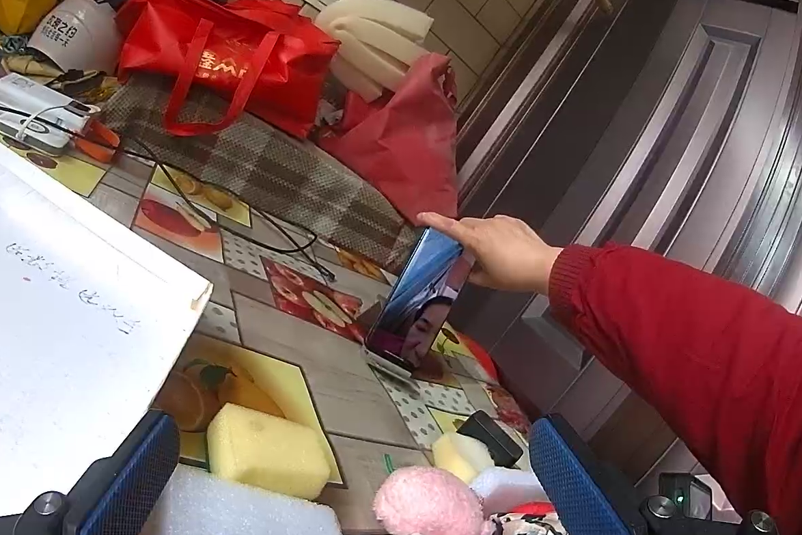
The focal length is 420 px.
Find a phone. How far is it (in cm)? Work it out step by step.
Position in the image: (434, 275)
Endpoints: (384, 368), (452, 239)
Apparent span = √((452 − 384)² + (368 − 239)²) = 146 px
True span ≈ 15.9 cm
Distance = focal length × true span ÷ apparent span = 420 × 15.9 ÷ 146 = 45.7 cm
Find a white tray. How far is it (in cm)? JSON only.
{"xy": [1, 331], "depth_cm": 16.0}
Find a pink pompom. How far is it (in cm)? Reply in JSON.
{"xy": [430, 503], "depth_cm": 22.0}
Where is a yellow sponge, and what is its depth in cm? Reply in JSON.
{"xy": [255, 447], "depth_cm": 18.9}
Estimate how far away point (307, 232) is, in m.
0.67
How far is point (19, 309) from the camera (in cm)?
17.9
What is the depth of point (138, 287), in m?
0.26
